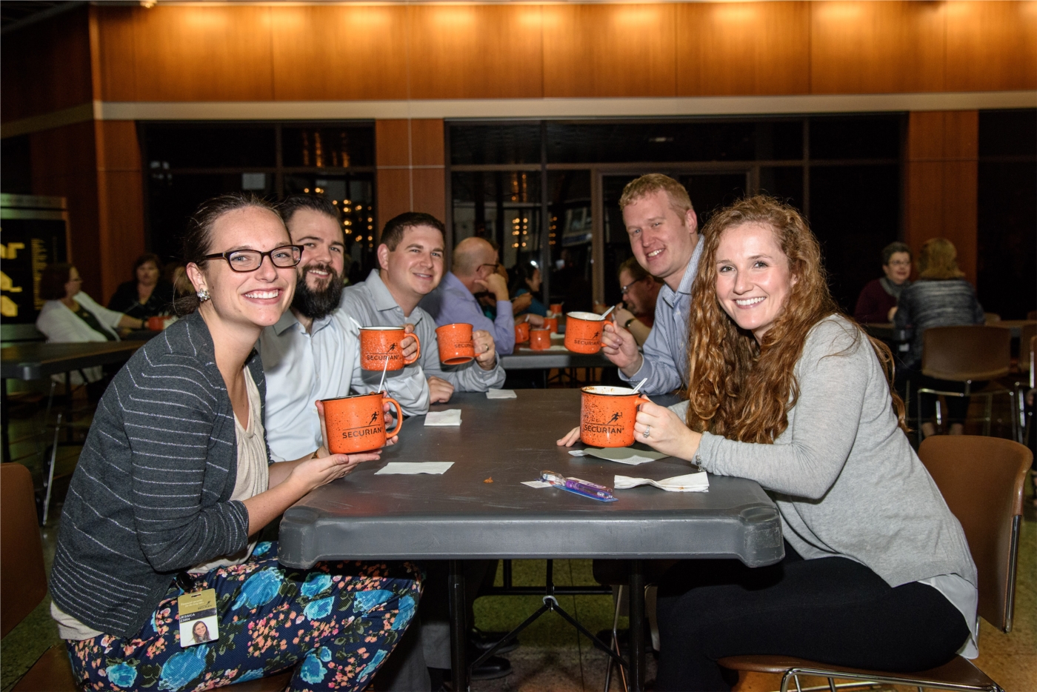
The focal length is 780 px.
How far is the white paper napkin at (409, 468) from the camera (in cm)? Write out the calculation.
Edges: (374, 474), (453, 463)
Physical size ≈ 15.5 cm
Size in the image = √((453 - 374)² + (474 - 463)²) = 80 px
Depth = focal length · physical size / size in the image = 780 · 15.5 / 80 = 151.1 cm
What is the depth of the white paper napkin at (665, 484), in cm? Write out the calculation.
Edges: (614, 481), (708, 481)
Physical size ≈ 16.5 cm
Size in the image = 708 - 614 = 94 px
Depth = focal length · physical size / size in the image = 780 · 16.5 / 94 = 136.9 cm
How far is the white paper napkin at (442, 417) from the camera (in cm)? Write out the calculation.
Edges: (424, 419), (461, 419)
Physical size ≈ 9.6 cm
Size in the image = 461 - 424 = 37 px
Depth = focal length · physical size / size in the image = 780 · 9.6 / 37 = 202.4 cm
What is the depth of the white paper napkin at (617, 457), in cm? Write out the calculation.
Edges: (568, 452), (667, 455)
Physical size ≈ 20.8 cm
Size in the image = √((667 - 568)² + (455 - 452)²) = 99 px
Depth = focal length · physical size / size in the image = 780 · 20.8 / 99 = 163.9 cm
